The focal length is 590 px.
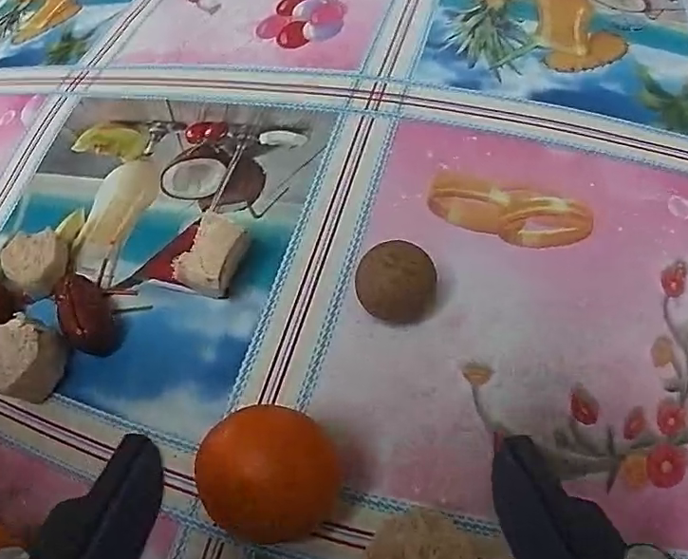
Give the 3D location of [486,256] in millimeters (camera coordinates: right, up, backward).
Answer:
(44, 7, -176)

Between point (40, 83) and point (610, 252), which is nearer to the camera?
point (610, 252)

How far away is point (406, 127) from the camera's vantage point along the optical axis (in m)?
0.205

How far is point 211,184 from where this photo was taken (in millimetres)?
203

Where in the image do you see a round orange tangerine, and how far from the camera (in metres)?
(268, 474), 0.124 metres

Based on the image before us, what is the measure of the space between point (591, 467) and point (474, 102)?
5.35 inches

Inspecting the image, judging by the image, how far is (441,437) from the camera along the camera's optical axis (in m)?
0.150

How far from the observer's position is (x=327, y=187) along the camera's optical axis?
19.5 cm

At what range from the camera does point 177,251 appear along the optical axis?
7.49 inches

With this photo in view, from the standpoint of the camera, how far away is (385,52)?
8.99 inches

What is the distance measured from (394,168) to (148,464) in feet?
0.423

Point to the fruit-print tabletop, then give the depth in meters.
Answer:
[571, 330], 0.160 meters

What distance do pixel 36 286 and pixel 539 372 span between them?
0.164 m

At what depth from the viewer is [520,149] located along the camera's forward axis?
195 mm

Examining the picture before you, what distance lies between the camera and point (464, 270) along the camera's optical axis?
0.571 ft

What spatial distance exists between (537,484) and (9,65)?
1.056ft

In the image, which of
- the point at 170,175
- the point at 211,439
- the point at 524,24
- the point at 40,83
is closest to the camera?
the point at 211,439

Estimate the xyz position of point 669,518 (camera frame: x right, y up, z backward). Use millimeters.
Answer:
(87, -63, -129)

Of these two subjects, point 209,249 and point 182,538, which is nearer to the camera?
point 182,538
